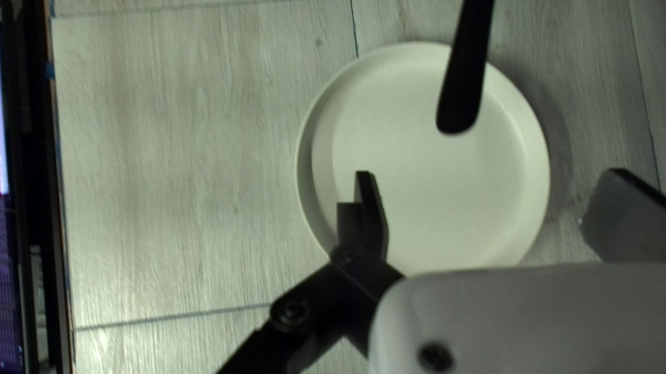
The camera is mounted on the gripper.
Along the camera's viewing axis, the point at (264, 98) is 38.2 cm out.
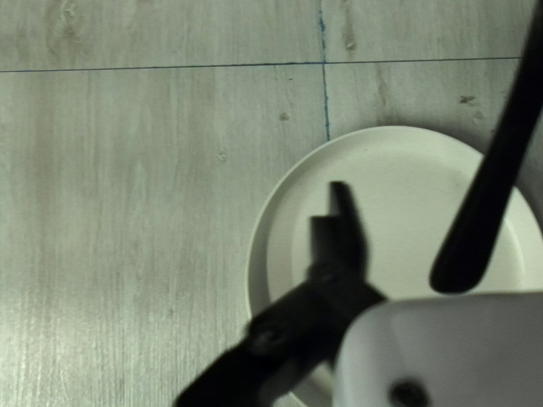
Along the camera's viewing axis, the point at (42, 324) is 34.6 cm out.
